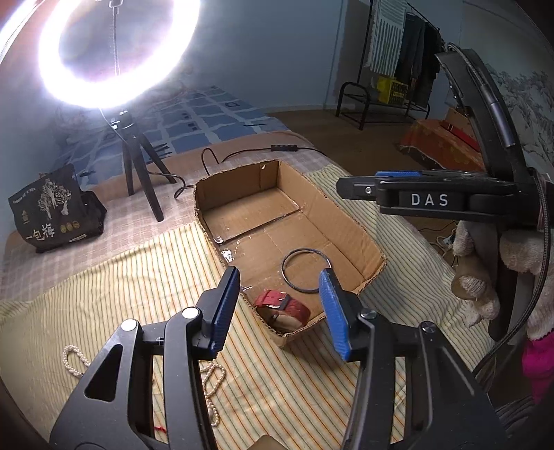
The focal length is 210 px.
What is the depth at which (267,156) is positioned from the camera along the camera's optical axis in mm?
502

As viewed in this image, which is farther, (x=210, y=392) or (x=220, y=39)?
(x=220, y=39)

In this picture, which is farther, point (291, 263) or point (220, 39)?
point (220, 39)

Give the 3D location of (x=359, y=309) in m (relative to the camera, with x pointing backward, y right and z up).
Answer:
(-0.080, 0.035, -0.039)

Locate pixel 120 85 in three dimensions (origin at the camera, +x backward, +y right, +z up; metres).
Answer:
(-0.205, -0.234, 0.197)

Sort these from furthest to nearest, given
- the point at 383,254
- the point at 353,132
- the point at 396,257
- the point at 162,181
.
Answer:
1. the point at 353,132
2. the point at 162,181
3. the point at 396,257
4. the point at 383,254

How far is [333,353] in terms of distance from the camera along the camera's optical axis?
0.21m

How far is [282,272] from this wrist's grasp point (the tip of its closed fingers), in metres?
0.15

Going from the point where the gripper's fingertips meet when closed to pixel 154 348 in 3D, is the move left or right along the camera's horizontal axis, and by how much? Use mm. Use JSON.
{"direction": "left", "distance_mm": 43}

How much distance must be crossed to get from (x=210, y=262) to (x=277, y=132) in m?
0.49

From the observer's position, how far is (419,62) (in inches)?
49.70

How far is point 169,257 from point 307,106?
200.0cm

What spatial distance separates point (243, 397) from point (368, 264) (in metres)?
0.23

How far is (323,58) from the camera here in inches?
60.41

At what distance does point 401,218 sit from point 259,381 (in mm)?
382

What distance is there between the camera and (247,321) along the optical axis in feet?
0.77

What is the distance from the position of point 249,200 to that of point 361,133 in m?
1.56

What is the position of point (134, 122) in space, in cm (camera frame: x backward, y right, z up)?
(-27.1, -23.9, 16.1)

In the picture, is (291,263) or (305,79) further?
(305,79)

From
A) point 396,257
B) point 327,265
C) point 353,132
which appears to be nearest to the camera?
point 327,265

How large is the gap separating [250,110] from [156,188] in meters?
0.60

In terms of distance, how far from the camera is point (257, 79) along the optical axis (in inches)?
57.30

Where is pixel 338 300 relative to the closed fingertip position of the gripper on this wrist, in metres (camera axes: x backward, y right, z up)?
(0.044, 0.027, -0.001)

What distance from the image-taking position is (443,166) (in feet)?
3.80

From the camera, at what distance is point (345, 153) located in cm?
128.7

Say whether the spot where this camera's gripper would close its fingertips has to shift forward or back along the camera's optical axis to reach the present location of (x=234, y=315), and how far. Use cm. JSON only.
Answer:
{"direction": "forward", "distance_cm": 10.8}

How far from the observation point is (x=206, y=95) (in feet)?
3.41
